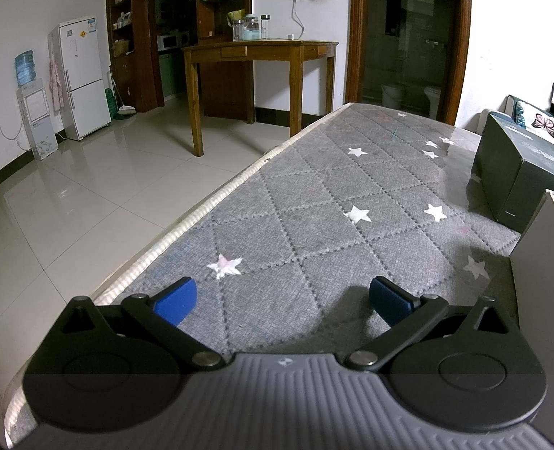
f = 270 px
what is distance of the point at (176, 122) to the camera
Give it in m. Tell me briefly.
Roughly 2.393m.
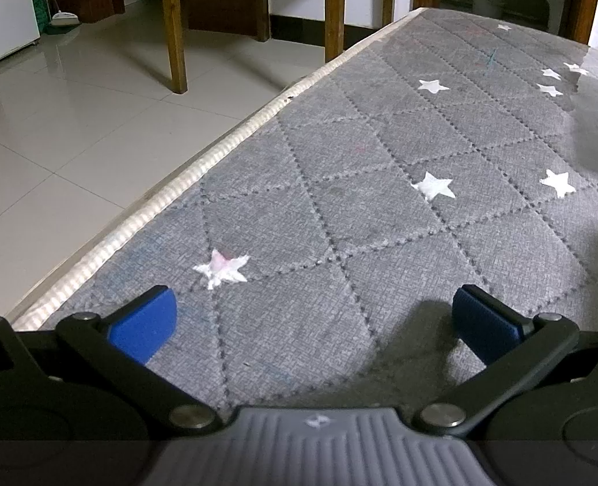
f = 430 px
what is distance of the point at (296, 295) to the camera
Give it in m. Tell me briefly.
Roughly 0.158m.
